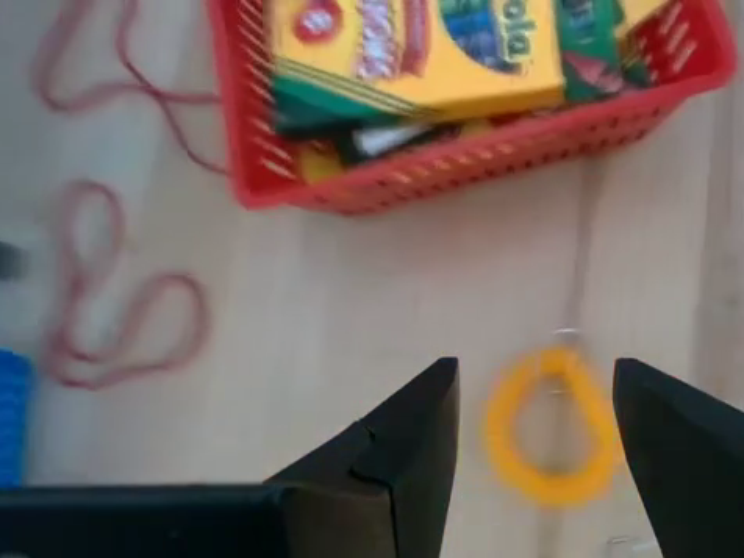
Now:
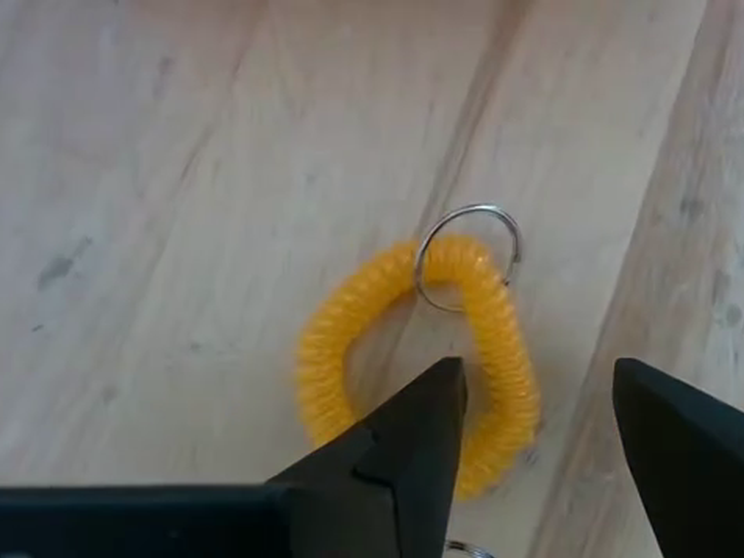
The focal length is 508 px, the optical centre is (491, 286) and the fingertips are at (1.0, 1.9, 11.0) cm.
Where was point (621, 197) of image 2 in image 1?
[682, 306]
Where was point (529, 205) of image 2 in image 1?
[625, 324]
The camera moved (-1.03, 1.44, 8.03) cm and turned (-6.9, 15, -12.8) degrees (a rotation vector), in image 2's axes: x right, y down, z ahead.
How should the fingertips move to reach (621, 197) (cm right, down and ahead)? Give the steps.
Match in image 1: (682, 306)
Lens distortion: small
Without the rotation = (682, 306) rotated by (6.9, -15, 12.8) degrees = (540, 271)
Shift in x = 540 - 621 = -81 px
Pixels from centre = 540 - 491 = 49 px
Depth = (focal length · move right - pixels from centre · move ahead) / shift = (508 · (-1.03) - 49 · 8.03) / (-81) = (-523.24 - 393.47) / (-81) = -916.71 / (-81) = 11.3 cm
Right of the camera = (x - centre x) · depth / focal length = (621 - 491) · 11.3 / 508 = 2.9 cm
Down from the camera = (y - centre y) · depth / focal length = (197 - 286) · 11.3 / 508 = -2.0 cm
From the fingertips = (right, down, depth) - fingertips = (2.9, -2.0, 11.3) - (1.0, 1.9, 11.0) = (1.9, -3.9, 0.3) cm
If I closed now, would that point be between the fingertips? no
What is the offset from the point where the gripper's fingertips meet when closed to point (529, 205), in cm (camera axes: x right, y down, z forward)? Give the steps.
Match in image 1: (625, 324)
Lens distortion: small
Without the rotation = (625, 324) rotated by (6.9, -15, 12.8) degrees = (485, 276)
Shift in y = 276 - 205 = 71 px
Pixels from centre = 276 - 286 = -10 px
Depth = (focal length · move down - pixels from centre · move ahead) / shift = (508 · 1.44 - (-10) · 8.03) / 71 = (731.52 - (-80.3)) / 71 = 811.82 / 71 = 11.4 cm
Right of the camera = (x - centre x) · depth / focal length = (529 - 491) · 11.4 / 508 = 0.9 cm
Down from the camera = (y - centre y) · depth / focal length = (205 - 286) · 11.4 / 508 = -1.8 cm
From the fingertips = (right, down, depth) - fingertips = (0.9, -1.8, 11.4) - (1.0, 1.9, 11.0) = (-0.1, -3.7, 0.4) cm
If I closed now, would that point be between the fingertips? no
